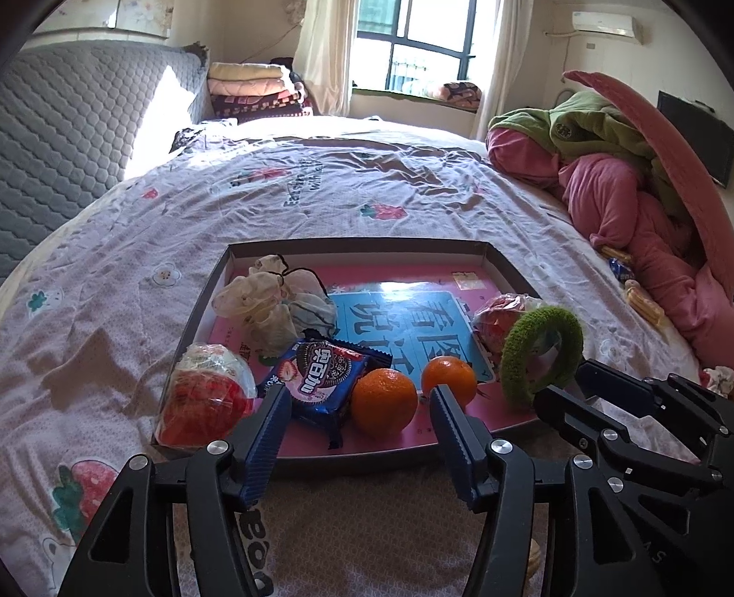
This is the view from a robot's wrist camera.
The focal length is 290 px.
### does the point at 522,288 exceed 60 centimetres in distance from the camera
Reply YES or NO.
NO

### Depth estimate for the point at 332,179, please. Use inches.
approximately 20.5 inches

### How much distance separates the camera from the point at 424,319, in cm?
approximately 25.3 centimetres

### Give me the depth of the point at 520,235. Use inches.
approximately 16.9 inches

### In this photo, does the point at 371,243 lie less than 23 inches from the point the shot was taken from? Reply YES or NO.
YES

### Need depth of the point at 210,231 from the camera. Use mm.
approximately 336 millimetres

